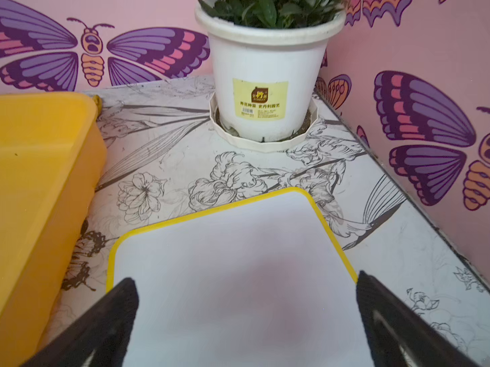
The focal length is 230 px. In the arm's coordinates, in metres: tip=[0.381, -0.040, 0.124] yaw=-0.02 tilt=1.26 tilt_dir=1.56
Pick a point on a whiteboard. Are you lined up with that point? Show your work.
Whiteboard: pixel (240, 272)
Going straight down, the gripper lands at: (249, 345)
Offset right in the picture ≈ -0.008 m
Offset up in the picture ≈ 0.050 m
Picture right, in the arm's axes = (cos(yaw), sin(yaw)) = (cos(-0.02), sin(-0.02)) = (1.000, -0.020)
Picture up, in the arm's axes = (-sin(yaw), cos(yaw)) = (0.020, 1.000)
Move = offset right * picture right + offset up * picture up = -0.008 * (1.000, -0.020) + 0.050 * (0.020, 1.000) = (-0.007, 0.050) m
Target = tip + move = (0.381, -0.040) + (-0.007, 0.050) = (0.374, 0.010) m
Distance to move = sqrt((-0.007)^2 + 0.050^2) = 0.050 m
Lined up (within 0.02 m)? 0.050 >= 0.02, so no
